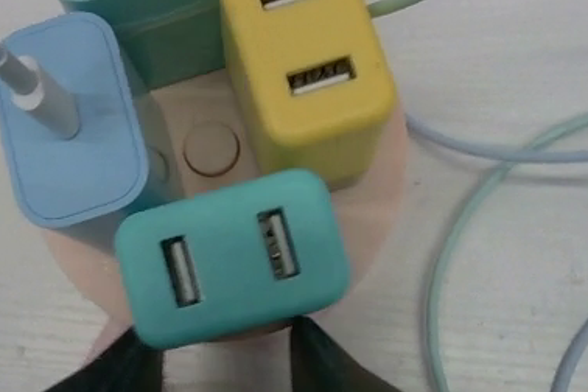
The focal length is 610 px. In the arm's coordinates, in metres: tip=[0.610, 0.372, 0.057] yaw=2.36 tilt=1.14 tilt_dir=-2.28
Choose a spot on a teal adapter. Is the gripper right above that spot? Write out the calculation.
Teal adapter: at (248, 255)
Going straight down, the gripper lands at: (226, 332)
Offset right in the image ≈ 0.011 m
Offset up in the image ≈ 0.008 m
Image right, in the arm's axes = (cos(yaw), sin(yaw)) = (cos(2.36), sin(2.36)) = (-0.710, 0.704)
Image up, in the arm's axes = (-sin(yaw), cos(yaw)) = (-0.704, -0.710)
Move = offset right × image right + offset up × image up = 0.011 × (-0.710, 0.704) + 0.008 × (-0.704, -0.710) = (-0.013, 0.002) m
Target = tip + move = (0.610, 0.372) + (-0.013, 0.002) = (0.597, 0.374) m
Distance to move = √((-0.013)² + 0.002²) = 0.013 m
Lined up (within 0.02 m)? 0.013 < 0.02, so yes
